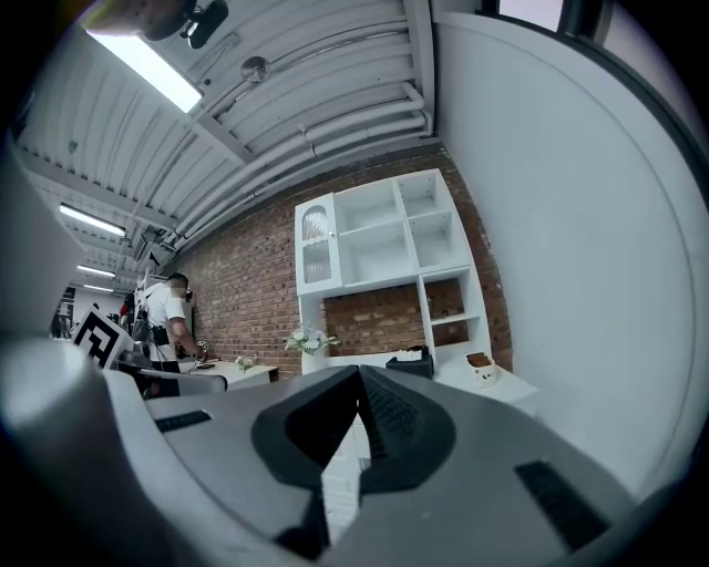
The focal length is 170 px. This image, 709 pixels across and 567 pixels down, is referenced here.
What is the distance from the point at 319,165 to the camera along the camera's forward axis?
4.549 ft

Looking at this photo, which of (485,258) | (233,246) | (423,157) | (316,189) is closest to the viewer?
(485,258)

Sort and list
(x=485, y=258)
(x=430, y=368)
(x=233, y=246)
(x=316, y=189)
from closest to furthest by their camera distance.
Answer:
(x=430, y=368) < (x=485, y=258) < (x=316, y=189) < (x=233, y=246)

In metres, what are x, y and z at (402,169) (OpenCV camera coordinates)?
(0.397, -0.999, 1.268)

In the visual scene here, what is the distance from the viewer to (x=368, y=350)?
43.56 inches

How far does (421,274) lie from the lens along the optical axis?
31.82 inches

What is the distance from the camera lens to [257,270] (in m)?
1.515

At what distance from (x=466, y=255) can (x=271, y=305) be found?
150.0cm

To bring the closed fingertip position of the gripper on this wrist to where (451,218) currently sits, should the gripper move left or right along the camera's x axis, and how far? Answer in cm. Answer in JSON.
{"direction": "right", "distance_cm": 54.3}

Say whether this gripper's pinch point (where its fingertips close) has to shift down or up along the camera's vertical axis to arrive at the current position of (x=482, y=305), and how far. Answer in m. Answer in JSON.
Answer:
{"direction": "down", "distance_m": 0.047}

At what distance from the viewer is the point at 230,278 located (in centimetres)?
163.4

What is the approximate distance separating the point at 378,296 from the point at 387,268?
20.2 centimetres

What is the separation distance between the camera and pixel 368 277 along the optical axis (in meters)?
1.126

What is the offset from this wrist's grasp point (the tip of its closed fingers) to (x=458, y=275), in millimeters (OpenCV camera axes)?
(582, -106, 764)

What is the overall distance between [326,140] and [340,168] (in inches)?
12.15

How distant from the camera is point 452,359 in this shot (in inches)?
30.45

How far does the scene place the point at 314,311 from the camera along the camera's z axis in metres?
1.094

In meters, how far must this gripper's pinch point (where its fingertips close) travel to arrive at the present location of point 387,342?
1.053

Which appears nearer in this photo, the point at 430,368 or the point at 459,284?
the point at 430,368

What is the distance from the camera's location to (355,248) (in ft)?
3.820

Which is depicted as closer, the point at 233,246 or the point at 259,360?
the point at 259,360

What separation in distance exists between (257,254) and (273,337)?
0.852 meters

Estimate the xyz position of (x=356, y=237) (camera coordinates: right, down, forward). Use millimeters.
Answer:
(-6, -291, 1014)

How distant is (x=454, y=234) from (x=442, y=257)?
0.193 meters

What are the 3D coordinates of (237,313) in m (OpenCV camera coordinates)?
(-1.244, 0.308, 1.515)

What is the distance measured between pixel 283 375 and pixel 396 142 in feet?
7.655

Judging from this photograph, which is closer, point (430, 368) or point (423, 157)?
point (430, 368)
